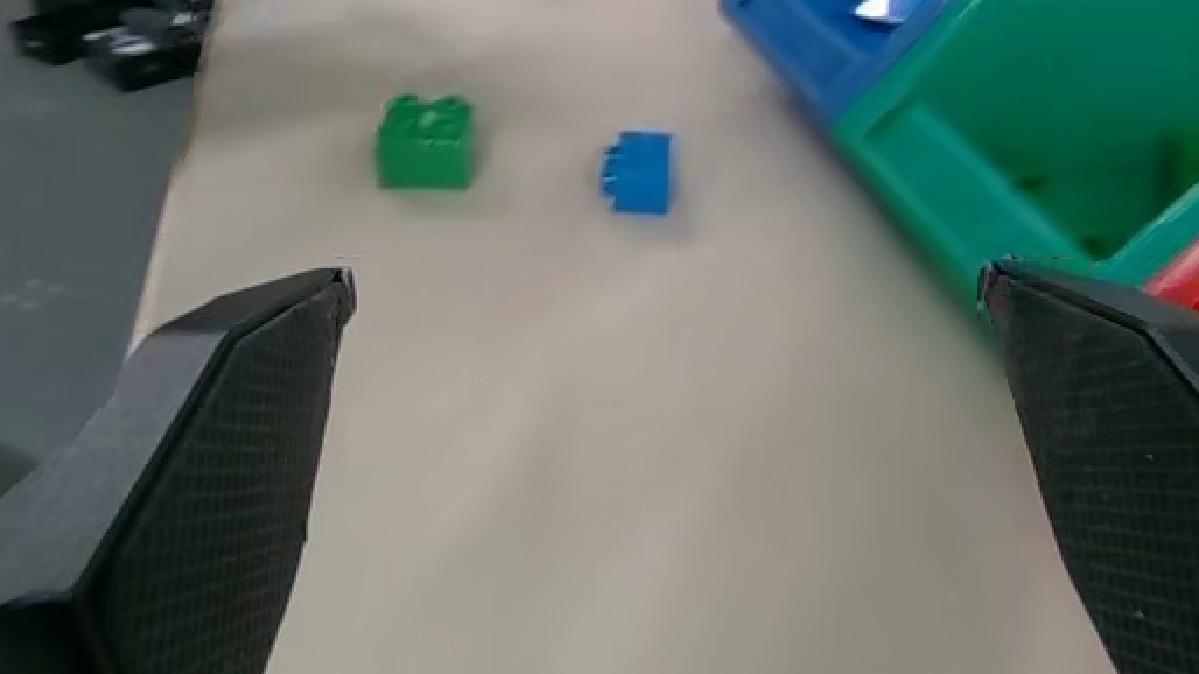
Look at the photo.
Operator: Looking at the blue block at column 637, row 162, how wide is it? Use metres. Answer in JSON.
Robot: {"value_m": 0.024}
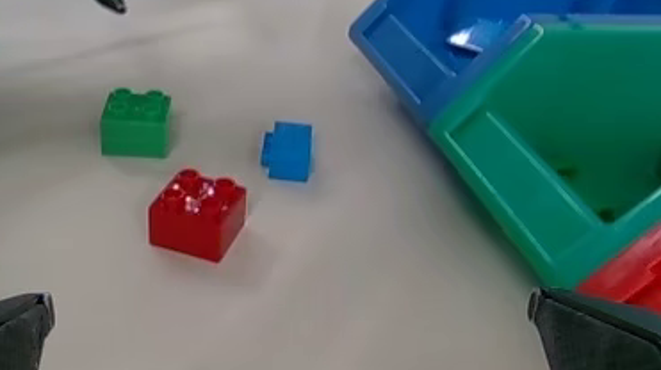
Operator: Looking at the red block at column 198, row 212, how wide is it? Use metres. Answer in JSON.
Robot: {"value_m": 0.036}
